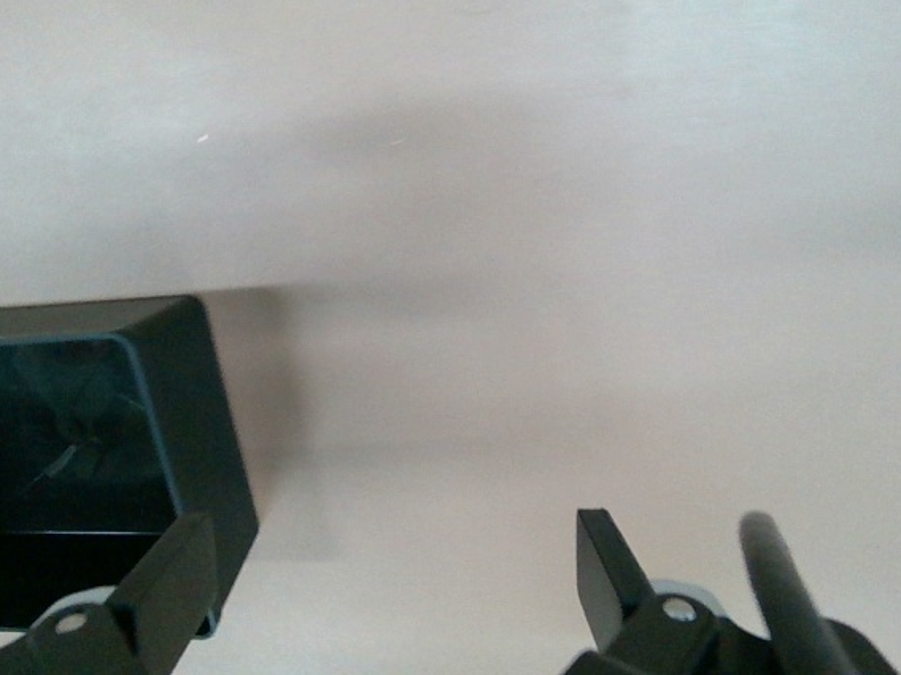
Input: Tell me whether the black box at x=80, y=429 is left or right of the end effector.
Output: Left, as far as I can tell.
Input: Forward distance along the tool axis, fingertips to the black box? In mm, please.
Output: About 329 mm, forward only.
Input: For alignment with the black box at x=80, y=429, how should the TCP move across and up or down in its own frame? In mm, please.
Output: The gripper should go 277 mm left and 87 mm down.
